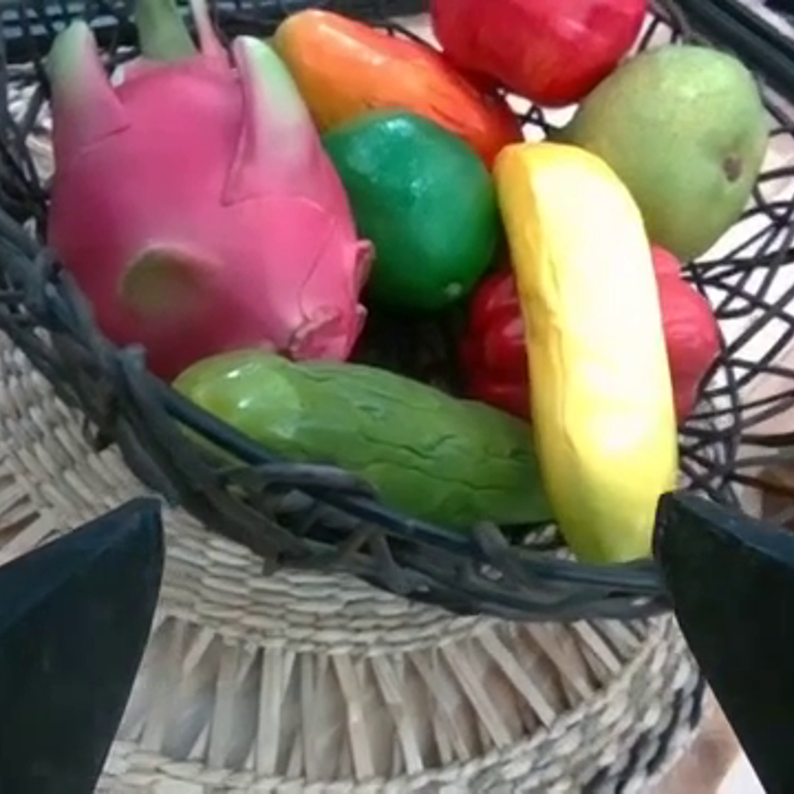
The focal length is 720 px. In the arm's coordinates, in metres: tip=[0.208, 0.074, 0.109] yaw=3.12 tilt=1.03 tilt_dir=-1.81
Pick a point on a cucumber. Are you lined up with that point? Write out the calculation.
Cucumber: at (371, 431)
Where the gripper would land if it went straight down: (239, 715)
Offset right in the picture ≈ 0.009 m
Offset up in the picture ≈ 0.045 m
Picture right, in the arm's axes = (cos(yaw), sin(yaw)) = (cos(3.12), sin(3.12)) = (-1.000, 0.022)
Picture up, in the arm's axes = (-sin(yaw), cos(yaw)) = (-0.022, -1.000)
Move = offset right · picture right + offset up · picture up = 0.009 · (-1.000, 0.022) + 0.045 · (-0.022, -1.000) = (-0.010, -0.045) m
Target = tip + move = (0.208, 0.074) + (-0.010, -0.045) = (0.198, 0.029) m
Length of the move = √((-0.010)² + (-0.045)²) = 0.046 m
Lined up (within 0.02 m)? 0.046 ≥ 0.02, so no
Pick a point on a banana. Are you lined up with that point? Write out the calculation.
Banana: at (585, 331)
Where the gripper would land if it went straight down: (239, 715)
Offset right in the picture ≈ 0.066 m
Offset up in the picture ≈ 0.079 m
Picture right, in the arm's axes = (cos(yaw), sin(yaw)) = (cos(3.12), sin(3.12)) = (-1.000, 0.022)
Picture up, in the arm's axes = (-sin(yaw), cos(yaw)) = (-0.022, -1.000)
Move = offset right · picture right + offset up · picture up = 0.066 · (-1.000, 0.022) + 0.079 · (-0.022, -1.000) = (-0.068, -0.078) m
Target = tip + move = (0.208, 0.074) + (-0.068, -0.078) = (0.140, -0.004) m
Length of the move = √((-0.068)² + (-0.078)²) = 0.103 m
Lined up (within 0.02 m)? 0.103 ≥ 0.02, so no
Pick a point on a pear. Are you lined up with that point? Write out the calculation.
Pear: at (691, 137)
Where the gripper would land if it went straight down: (239, 715)
Offset right in the picture ≈ 0.126 m
Offset up in the picture ≈ 0.182 m
Picture right, in the arm's axes = (cos(yaw), sin(yaw)) = (cos(3.12), sin(3.12)) = (-1.000, 0.022)
Picture up, in the arm's axes = (-sin(yaw), cos(yaw)) = (-0.022, -1.000)
Move = offset right · picture right + offset up · picture up = 0.126 · (-1.000, 0.022) + 0.182 · (-0.022, -1.000) = (-0.130, -0.179) m
Target = tip + move = (0.208, 0.074) + (-0.130, -0.179) = (0.078, -0.105) m
Length of the move = √((-0.130)² + (-0.179)²) = 0.221 m
Lined up (within 0.02 m)? 0.221 ≥ 0.02, so no
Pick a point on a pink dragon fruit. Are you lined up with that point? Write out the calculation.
Pink dragon fruit: at (210, 208)
Where the gripper would land if it went straight down: (239, 715)
Offset right in the picture ≈ -0.036 m
Offset up in the picture ≈ 0.091 m
Picture right, in the arm's axes = (cos(yaw), sin(yaw)) = (cos(3.12), sin(3.12)) = (-1.000, 0.022)
Picture up, in the arm's axes = (-sin(yaw), cos(yaw)) = (-0.022, -1.000)
Move = offset right · picture right + offset up · picture up = -0.036 · (-1.000, 0.022) + 0.091 · (-0.022, -1.000) = (0.034, -0.092) m
Target = tip + move = (0.208, 0.074) + (0.034, -0.092) = (0.242, -0.018) m
Length of the move = √(0.034² + (-0.092)²) = 0.098 m
Lined up (within 0.02 m)? 0.098 ≥ 0.02, so no
